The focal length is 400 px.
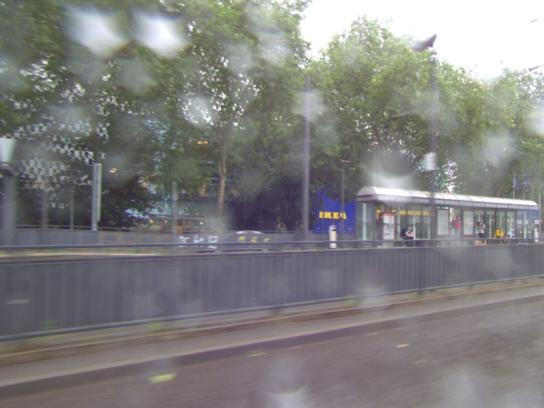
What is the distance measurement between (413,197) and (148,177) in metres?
27.8

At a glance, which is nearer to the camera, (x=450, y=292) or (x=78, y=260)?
(x=450, y=292)

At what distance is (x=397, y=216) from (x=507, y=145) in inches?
1146

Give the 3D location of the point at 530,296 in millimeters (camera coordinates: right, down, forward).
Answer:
(5042, 1730, 7314)

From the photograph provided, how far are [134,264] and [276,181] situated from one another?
28.9 meters

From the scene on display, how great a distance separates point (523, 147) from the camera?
132ft

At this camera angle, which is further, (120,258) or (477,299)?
(120,258)

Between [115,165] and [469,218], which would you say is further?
[115,165]

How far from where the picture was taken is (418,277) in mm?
6674

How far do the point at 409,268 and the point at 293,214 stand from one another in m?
43.4

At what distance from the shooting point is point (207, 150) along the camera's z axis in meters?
29.7

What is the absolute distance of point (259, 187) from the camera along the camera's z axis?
4363 cm

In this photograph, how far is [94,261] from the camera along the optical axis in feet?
42.9

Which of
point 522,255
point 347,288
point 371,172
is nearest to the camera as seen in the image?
point 347,288

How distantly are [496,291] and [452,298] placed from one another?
1.15 meters

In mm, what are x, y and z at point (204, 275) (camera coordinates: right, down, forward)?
(-812, 832, 4862)

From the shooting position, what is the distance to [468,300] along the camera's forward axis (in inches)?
254

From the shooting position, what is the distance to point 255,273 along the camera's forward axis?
514 centimetres

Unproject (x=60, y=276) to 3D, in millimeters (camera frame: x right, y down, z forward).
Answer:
(-2100, 696, 4132)

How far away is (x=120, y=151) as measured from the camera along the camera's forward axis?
43682mm

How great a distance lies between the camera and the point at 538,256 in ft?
28.1

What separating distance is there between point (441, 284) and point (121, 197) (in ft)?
112

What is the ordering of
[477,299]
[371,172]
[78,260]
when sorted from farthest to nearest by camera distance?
[371,172], [78,260], [477,299]
